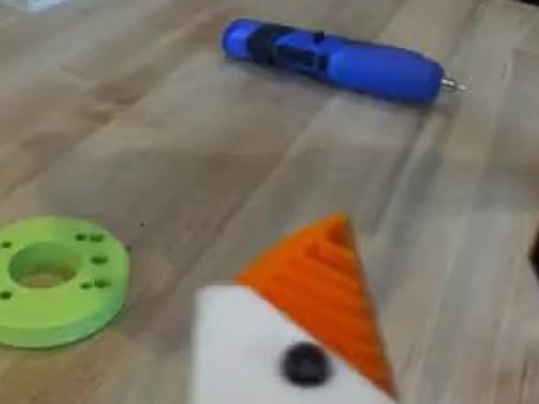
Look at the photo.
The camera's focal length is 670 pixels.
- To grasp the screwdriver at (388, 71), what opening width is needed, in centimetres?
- About 4.2 centimetres.
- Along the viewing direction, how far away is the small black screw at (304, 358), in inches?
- About 4.4 inches.
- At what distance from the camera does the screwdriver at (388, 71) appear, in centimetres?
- About 60.1 centimetres.
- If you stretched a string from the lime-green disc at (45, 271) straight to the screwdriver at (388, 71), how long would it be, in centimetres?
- About 34.7 centimetres.
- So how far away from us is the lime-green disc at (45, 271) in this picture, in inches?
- About 15.5 inches.
